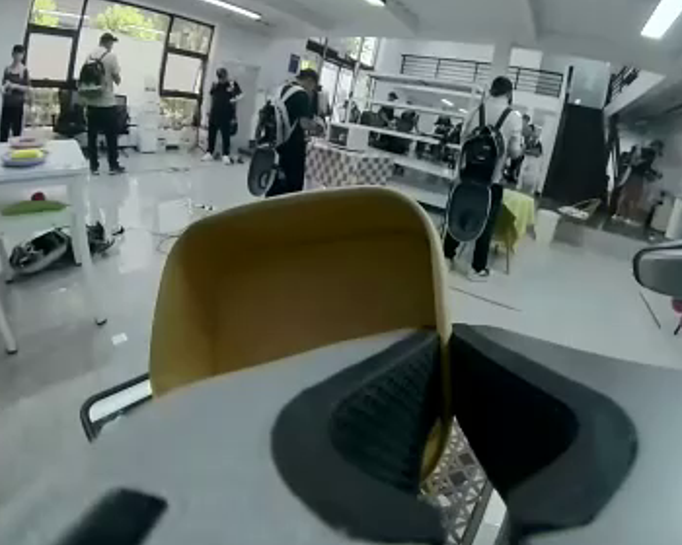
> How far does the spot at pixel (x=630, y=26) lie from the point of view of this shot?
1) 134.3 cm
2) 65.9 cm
1
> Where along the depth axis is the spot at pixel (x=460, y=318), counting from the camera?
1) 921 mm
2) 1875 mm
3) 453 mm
2
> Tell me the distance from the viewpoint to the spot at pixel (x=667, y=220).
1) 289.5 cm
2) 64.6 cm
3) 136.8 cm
1
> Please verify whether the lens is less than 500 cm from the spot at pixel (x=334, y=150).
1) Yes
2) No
1
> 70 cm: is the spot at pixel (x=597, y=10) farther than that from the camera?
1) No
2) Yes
2
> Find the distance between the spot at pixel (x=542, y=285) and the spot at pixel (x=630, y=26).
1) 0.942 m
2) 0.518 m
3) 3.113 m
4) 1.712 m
3
